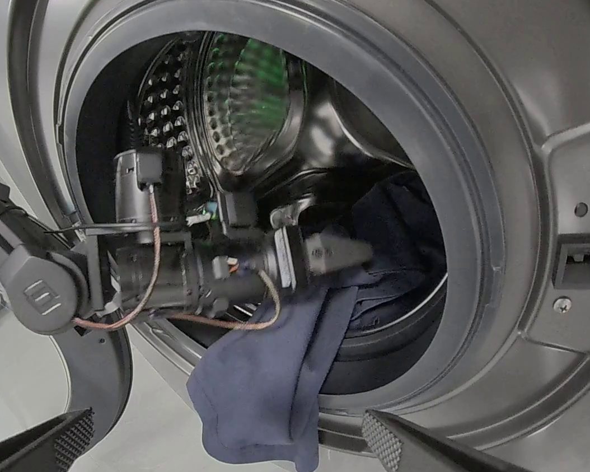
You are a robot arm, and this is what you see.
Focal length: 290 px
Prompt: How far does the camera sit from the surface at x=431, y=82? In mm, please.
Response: 88 millimeters.

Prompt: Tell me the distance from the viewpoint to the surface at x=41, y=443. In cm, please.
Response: 4.6 centimeters.

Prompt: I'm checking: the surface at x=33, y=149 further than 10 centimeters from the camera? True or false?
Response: True.

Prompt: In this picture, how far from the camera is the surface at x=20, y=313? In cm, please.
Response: 12.5 centimeters.

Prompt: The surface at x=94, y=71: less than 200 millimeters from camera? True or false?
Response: True.

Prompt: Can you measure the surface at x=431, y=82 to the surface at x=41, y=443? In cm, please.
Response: 15.8 centimeters.

